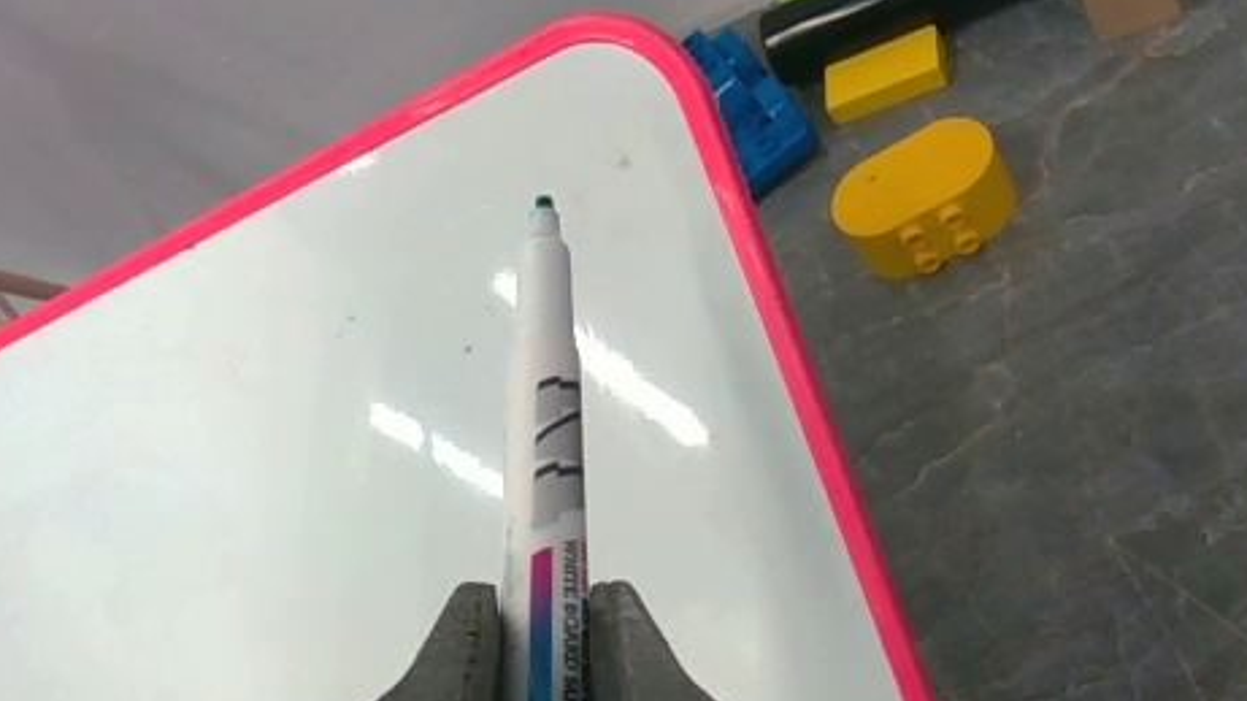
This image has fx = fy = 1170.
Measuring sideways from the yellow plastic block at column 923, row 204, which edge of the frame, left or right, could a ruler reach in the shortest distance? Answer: right
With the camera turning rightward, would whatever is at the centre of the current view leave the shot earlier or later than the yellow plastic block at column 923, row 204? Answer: earlier
